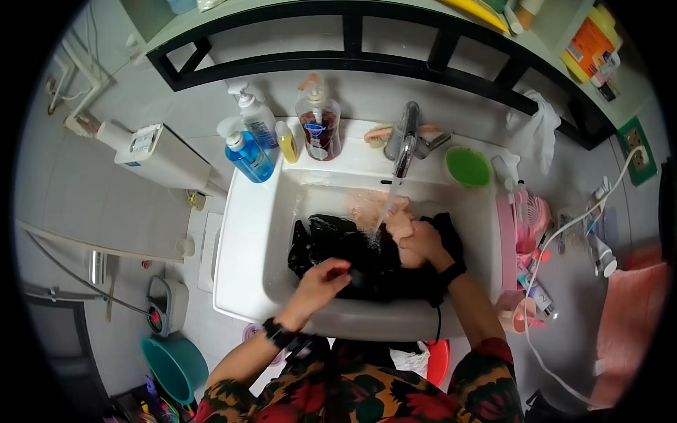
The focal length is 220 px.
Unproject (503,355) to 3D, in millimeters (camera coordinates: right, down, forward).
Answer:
(237, 219, 204)

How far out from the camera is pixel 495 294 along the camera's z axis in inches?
16.41

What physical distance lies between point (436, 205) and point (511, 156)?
291mm

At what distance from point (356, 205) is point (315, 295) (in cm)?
30.9

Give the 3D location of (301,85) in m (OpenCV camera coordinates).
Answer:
(-0.067, -0.187, 0.281)

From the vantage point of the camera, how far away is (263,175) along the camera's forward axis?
0.458 meters

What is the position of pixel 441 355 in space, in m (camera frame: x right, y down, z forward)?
(0.396, 0.598, 0.683)

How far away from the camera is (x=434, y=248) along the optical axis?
401 mm

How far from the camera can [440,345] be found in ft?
2.344

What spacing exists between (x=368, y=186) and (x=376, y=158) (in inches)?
2.98

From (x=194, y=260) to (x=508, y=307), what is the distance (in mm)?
1715

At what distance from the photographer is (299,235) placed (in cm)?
53.7

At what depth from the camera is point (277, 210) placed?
0.495 metres

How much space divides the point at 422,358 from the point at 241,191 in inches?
36.03

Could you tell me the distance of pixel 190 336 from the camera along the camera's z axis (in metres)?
1.053

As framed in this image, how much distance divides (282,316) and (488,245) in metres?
0.495

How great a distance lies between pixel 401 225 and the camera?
0.486 m

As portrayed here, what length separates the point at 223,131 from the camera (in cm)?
31.4
